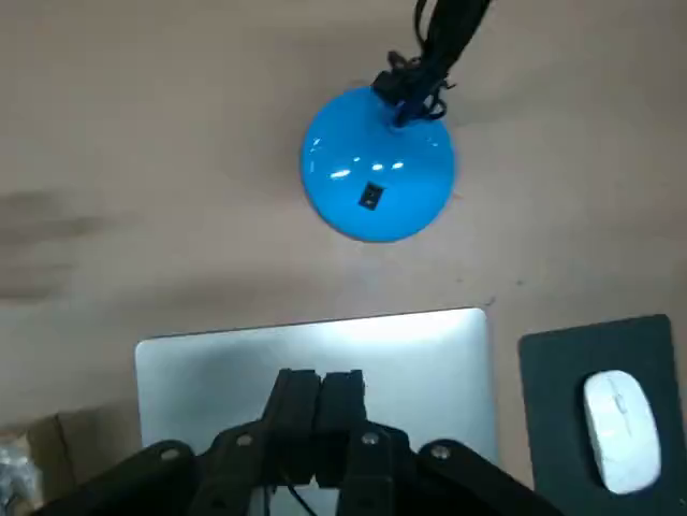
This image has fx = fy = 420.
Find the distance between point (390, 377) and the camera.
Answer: In camera coordinates, point (390, 377) has a depth of 36.8 cm.
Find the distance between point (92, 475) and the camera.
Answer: In camera coordinates, point (92, 475) has a depth of 34.2 cm.
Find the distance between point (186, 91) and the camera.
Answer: In camera coordinates, point (186, 91) has a depth of 35.7 cm.
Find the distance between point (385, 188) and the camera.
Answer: In camera coordinates, point (385, 188) has a depth of 36.9 cm.
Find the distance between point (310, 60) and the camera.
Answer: In camera coordinates, point (310, 60) has a depth of 37.1 cm.
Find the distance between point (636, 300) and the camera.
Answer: In camera coordinates, point (636, 300) has a depth of 40.6 cm.
